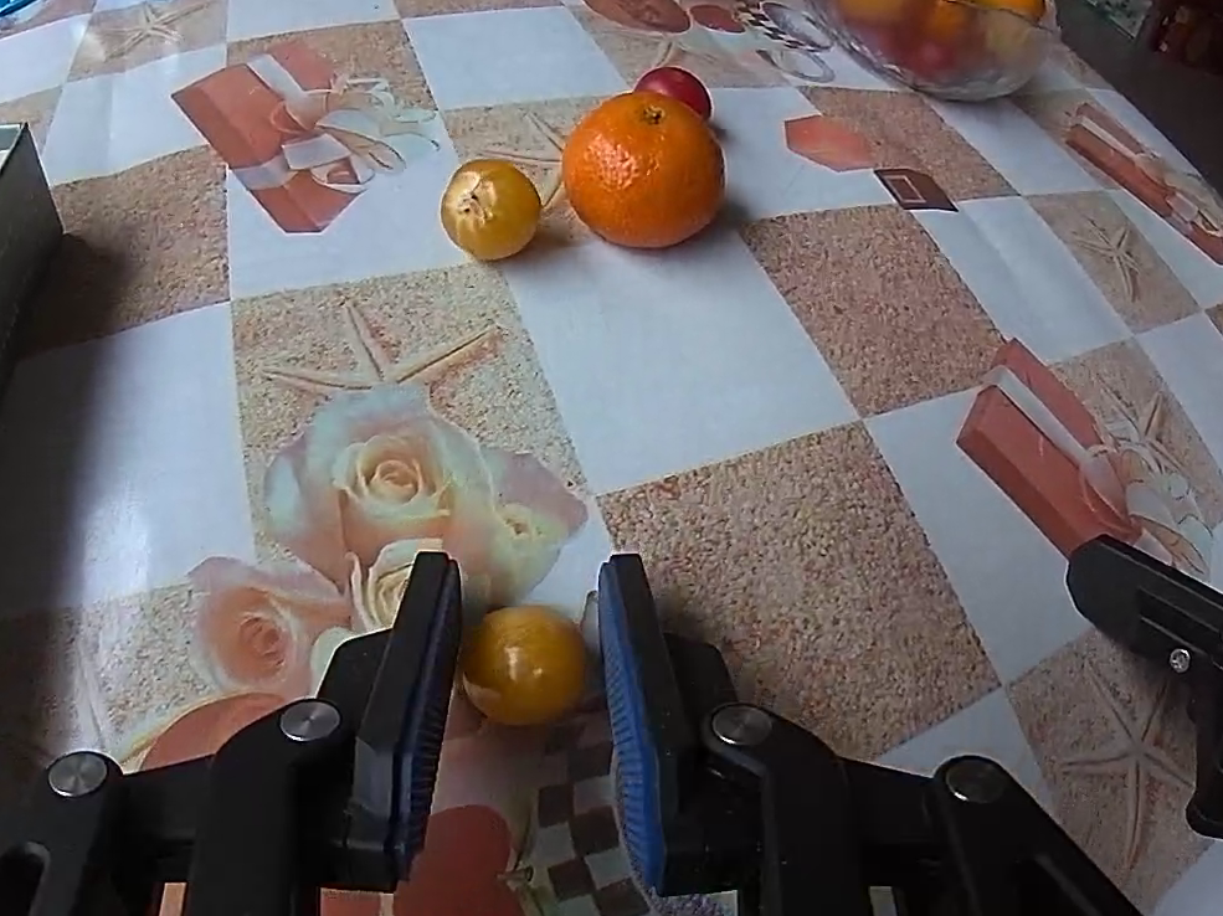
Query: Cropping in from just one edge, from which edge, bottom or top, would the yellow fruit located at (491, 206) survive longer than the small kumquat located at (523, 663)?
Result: Bottom
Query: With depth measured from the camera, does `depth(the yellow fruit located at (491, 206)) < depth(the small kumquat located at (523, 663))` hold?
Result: No
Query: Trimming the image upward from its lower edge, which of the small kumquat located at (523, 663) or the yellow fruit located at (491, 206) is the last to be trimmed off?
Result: The yellow fruit
